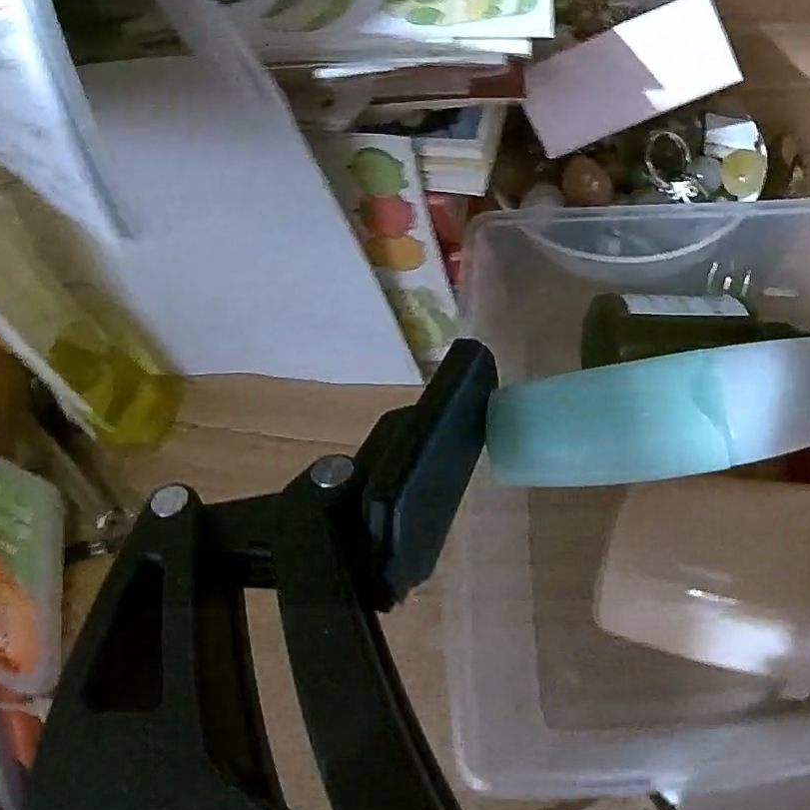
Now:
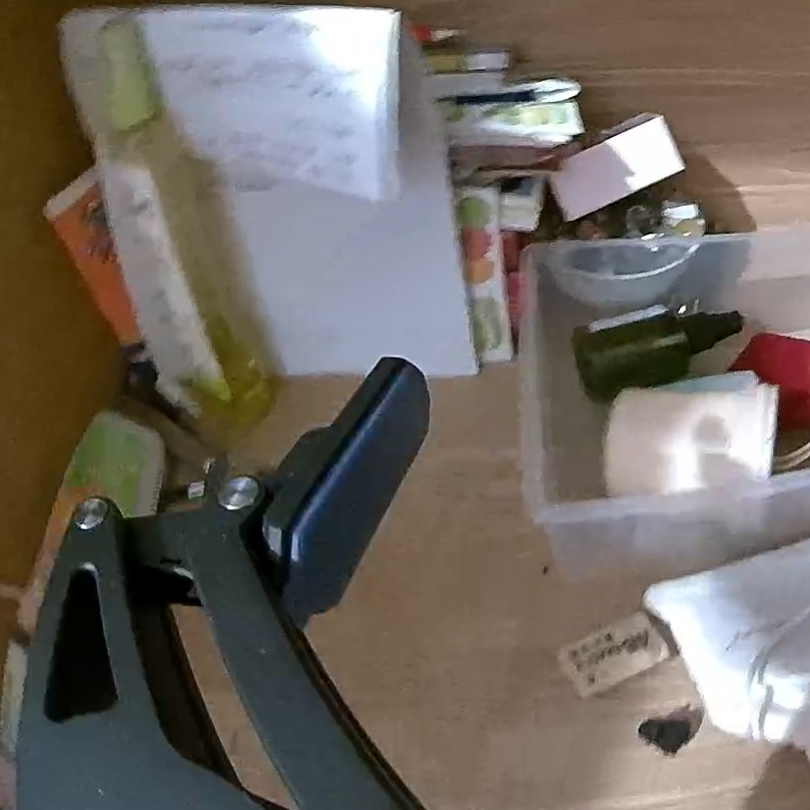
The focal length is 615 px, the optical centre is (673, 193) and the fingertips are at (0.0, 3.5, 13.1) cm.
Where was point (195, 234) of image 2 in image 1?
[4, 241]
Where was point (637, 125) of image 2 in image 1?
[667, 2]
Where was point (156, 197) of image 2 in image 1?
out of view
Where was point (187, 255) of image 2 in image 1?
out of view
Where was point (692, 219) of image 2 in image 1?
[749, 148]
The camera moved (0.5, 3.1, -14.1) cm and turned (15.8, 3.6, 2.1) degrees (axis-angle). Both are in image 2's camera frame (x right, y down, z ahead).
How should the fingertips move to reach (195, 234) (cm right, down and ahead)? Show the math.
Same point in image 1: (4, 241)
Lens distortion: too large to triangulate
Depth ≈ 22.9 cm
Right of the camera ≈ -23.1 cm
Down from the camera ≈ 2.0 cm
Offset = (right, down, depth) - fingertips = (-23.1, 2.0, 22.9) - (0.0, 3.5, 13.1) = (-23.1, -1.5, 9.8) cm
Between the fingers? no
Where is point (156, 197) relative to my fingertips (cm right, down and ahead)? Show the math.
Same point in image 1: out of view, so can't triangulate
Depth ≈ 19.5 cm
Right of the camera ≈ -22.4 cm
Down from the camera ≈ 0.2 cm
Offset = (right, down, depth) - fingertips = (-22.4, 0.2, 19.5) - (0.0, 3.5, 13.1) = (-22.4, -3.3, 6.4) cm
Between the fingers? no
